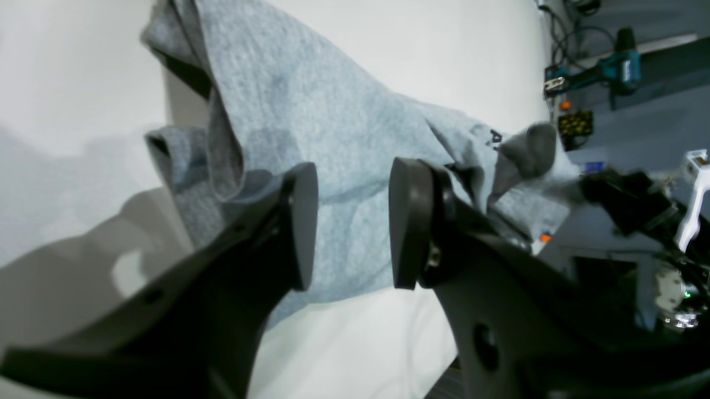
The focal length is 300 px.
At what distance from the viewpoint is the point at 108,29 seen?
123 millimetres

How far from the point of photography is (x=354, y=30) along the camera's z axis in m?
0.24

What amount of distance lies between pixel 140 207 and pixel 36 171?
0.04 m

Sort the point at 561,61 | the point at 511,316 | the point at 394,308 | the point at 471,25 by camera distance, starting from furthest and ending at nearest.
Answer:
the point at 561,61, the point at 471,25, the point at 394,308, the point at 511,316

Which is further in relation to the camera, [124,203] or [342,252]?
[342,252]

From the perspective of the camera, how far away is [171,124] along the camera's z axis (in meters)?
0.14

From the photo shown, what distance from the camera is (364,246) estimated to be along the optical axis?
217mm

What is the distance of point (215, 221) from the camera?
5.81 inches

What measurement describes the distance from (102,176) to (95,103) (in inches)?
1.16

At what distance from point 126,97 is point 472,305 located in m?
0.15

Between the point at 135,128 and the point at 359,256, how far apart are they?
5.75 inches

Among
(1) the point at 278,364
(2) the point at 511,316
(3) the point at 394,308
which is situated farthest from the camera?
(3) the point at 394,308

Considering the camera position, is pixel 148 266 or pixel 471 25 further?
pixel 471 25

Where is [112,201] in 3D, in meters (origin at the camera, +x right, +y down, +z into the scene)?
(-0.104, -0.001, 0.126)

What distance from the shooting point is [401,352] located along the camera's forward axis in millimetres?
297

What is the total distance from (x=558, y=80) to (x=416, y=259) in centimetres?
97.7

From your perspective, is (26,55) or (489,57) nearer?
(26,55)

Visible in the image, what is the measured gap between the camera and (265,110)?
132mm

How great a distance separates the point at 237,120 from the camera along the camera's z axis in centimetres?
12.1

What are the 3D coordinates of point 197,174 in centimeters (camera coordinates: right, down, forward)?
(-7.7, -1.3, 14.2)

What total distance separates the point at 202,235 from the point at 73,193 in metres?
0.05

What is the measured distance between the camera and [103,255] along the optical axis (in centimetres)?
12.4

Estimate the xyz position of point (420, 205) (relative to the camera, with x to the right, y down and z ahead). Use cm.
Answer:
(1.7, 0.1, 8.8)
